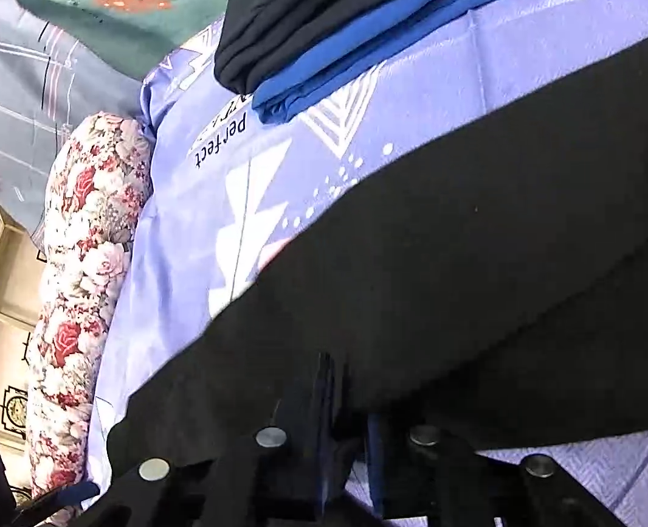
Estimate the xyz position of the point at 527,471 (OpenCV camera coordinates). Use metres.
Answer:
(0.043, 0.044, 0.062)

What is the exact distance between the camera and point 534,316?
99 millimetres

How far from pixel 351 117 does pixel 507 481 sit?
0.206 meters

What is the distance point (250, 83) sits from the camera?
0.775 feet

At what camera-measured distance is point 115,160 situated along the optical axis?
1.865ft

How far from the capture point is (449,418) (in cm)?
11.3

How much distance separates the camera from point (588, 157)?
96mm

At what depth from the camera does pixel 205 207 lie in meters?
0.347

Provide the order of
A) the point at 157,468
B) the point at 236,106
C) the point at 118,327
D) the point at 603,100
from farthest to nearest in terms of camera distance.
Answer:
the point at 118,327 > the point at 236,106 > the point at 603,100 > the point at 157,468

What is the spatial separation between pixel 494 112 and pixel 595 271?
75 millimetres

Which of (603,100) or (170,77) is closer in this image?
(603,100)

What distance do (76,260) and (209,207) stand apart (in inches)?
15.07

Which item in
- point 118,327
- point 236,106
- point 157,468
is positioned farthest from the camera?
point 118,327

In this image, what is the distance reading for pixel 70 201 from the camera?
1.883 feet

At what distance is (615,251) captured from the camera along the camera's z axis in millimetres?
85

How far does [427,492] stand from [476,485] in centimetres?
1.1

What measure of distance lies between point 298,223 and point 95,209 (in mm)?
505

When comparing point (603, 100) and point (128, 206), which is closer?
point (603, 100)

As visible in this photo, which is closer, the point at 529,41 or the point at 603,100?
the point at 603,100

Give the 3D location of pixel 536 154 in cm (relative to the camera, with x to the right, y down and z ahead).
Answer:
(7.3, -3.8, 11.0)

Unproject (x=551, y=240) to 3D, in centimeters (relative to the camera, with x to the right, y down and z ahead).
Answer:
(7.0, -0.7, 10.0)

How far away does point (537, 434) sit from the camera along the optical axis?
0.092m

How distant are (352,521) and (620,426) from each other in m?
0.107
